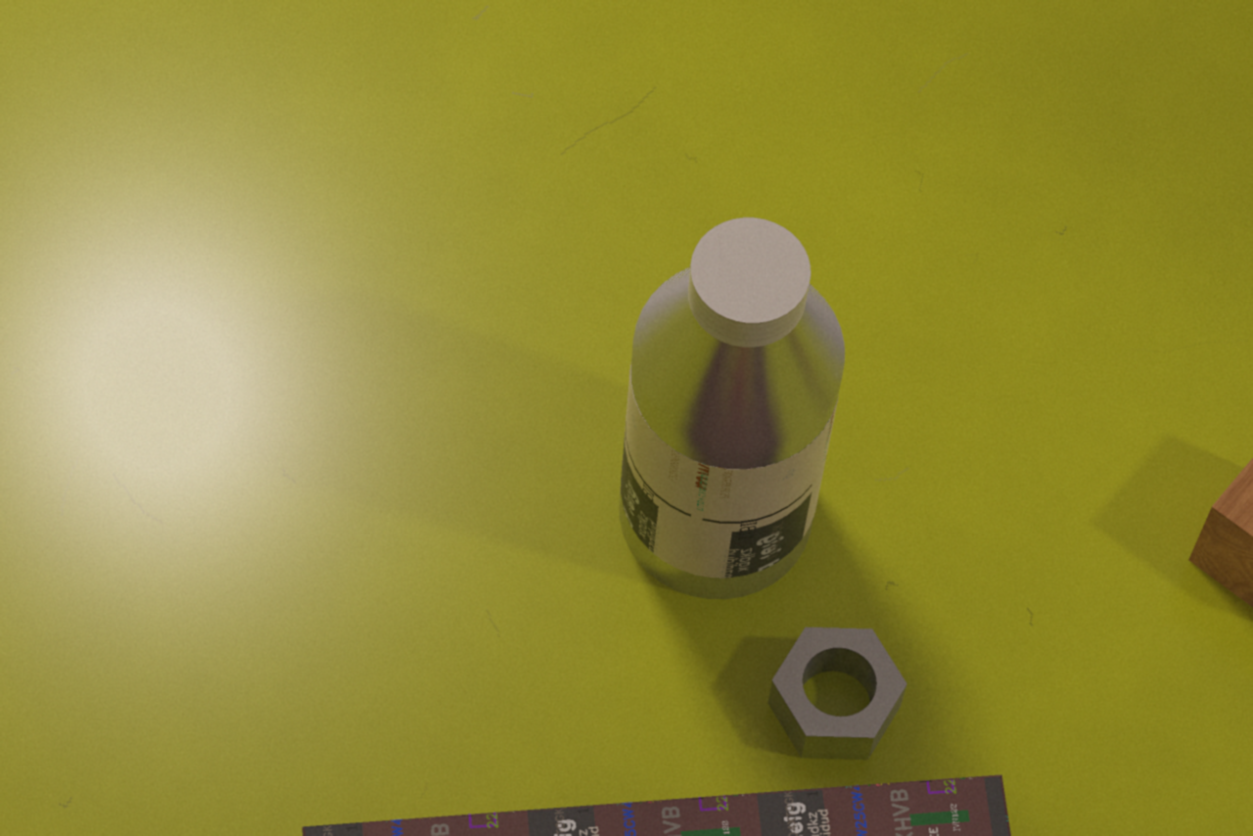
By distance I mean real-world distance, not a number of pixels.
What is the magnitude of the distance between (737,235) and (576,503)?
146 mm

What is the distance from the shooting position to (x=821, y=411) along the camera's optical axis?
911 mm

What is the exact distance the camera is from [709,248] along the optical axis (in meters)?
0.882

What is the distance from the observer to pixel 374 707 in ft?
3.198

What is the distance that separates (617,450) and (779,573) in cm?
6.1

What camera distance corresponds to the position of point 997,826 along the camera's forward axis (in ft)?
3.040

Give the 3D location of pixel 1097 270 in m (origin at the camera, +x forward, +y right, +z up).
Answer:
(1.046, 0.140, 0.044)

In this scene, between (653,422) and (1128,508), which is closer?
(653,422)

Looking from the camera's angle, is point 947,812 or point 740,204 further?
point 740,204

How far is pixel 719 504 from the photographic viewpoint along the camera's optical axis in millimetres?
938

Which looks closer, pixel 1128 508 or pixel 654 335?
pixel 654 335

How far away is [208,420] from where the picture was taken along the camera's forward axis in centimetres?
101.2

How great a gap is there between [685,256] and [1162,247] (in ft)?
0.468

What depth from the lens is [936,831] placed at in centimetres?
92.5

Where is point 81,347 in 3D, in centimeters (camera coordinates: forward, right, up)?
(102.2, -15.8, 2.1)

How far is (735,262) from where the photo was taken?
88.1cm

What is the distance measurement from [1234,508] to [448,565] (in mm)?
220
